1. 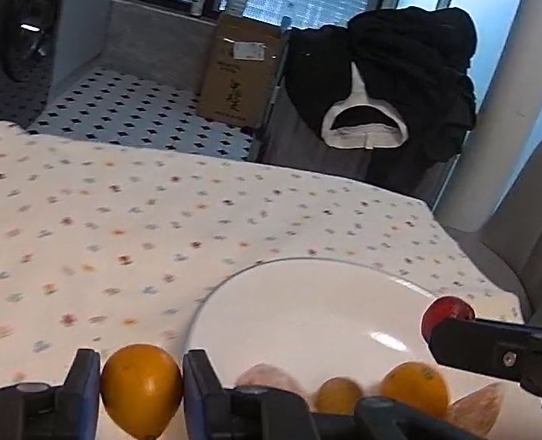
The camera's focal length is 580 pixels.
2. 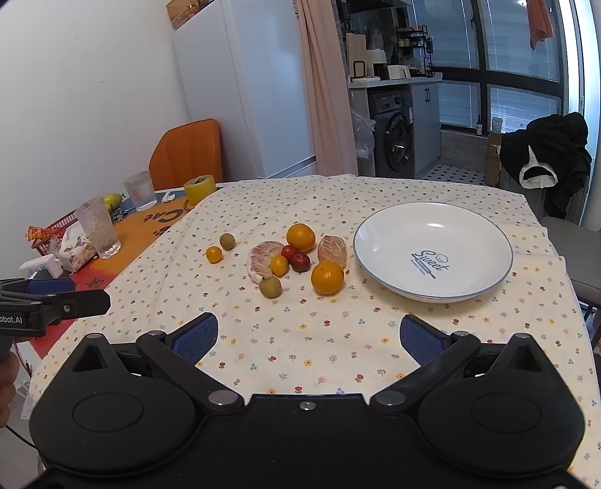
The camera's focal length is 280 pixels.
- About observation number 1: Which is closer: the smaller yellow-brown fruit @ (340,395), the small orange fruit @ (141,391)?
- the small orange fruit
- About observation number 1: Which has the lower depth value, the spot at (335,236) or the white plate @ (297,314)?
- the white plate @ (297,314)
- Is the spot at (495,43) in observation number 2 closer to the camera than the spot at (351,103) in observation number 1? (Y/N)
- N
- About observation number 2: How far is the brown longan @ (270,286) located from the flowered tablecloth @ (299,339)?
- 8.1 centimetres
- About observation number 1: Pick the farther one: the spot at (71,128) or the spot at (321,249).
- the spot at (71,128)
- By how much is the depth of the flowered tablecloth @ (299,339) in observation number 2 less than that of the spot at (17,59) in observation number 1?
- 136.3 centimetres
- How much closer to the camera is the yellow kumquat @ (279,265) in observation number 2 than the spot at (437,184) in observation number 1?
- 97.3 centimetres
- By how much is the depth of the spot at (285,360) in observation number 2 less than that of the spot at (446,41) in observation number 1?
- 93.9 centimetres
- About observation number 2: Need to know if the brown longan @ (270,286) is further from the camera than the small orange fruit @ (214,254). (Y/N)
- N
